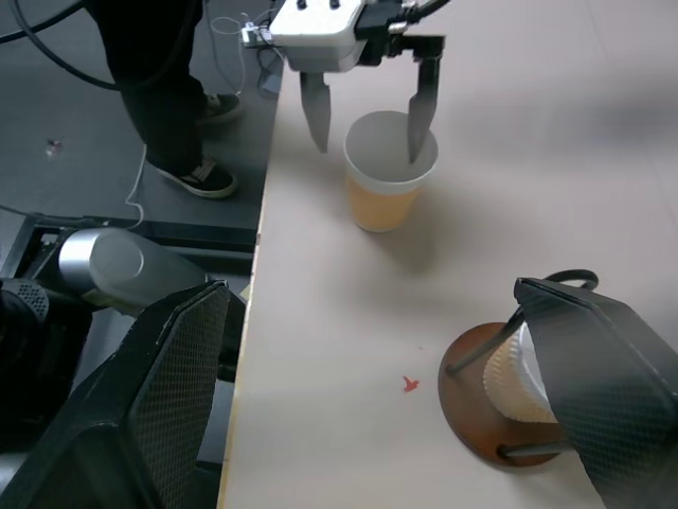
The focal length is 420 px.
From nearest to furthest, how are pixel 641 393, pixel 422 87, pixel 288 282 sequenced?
pixel 641 393
pixel 422 87
pixel 288 282

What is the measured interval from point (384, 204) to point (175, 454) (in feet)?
0.90

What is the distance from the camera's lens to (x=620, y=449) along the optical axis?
6.8 centimetres

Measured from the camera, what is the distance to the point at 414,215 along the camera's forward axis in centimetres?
38.7

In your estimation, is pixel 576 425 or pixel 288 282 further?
pixel 288 282

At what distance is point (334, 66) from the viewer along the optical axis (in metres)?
0.24

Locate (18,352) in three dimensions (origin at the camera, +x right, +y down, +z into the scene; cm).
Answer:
(-26.2, 8.1, 34.3)

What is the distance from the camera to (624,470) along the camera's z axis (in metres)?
0.07

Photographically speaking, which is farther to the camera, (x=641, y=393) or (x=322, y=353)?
(x=322, y=353)

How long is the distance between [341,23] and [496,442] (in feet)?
0.96

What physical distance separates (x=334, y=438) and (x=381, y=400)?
0.04 meters

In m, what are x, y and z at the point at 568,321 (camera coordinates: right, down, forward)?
(0.046, 0.013, 0.082)

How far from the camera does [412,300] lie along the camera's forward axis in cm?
35.1

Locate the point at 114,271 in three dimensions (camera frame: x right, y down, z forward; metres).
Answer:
(-0.226, 0.018, 0.428)

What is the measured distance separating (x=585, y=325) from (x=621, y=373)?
11 millimetres

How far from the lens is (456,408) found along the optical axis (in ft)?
1.01

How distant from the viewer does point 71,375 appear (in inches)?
15.95

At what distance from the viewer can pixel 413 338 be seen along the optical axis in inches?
13.25

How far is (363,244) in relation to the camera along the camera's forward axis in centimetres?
37.3

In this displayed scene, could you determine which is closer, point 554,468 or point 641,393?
point 641,393

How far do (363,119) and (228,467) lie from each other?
0.27 m

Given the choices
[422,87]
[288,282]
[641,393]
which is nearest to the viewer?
[641,393]
